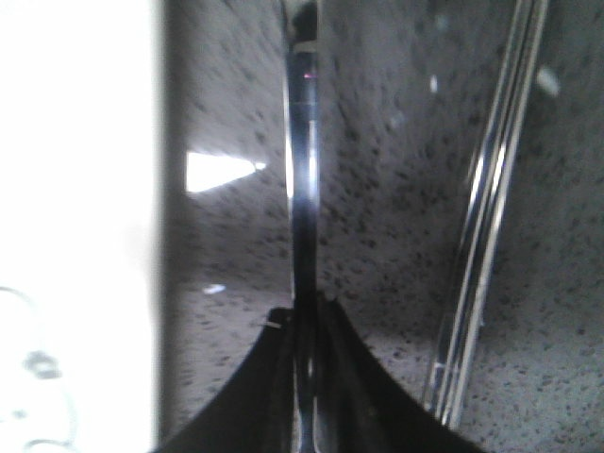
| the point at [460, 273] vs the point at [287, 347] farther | point at [460, 273] |
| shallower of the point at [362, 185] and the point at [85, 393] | point at [362, 185] |
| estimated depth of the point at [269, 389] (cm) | 7.7 |
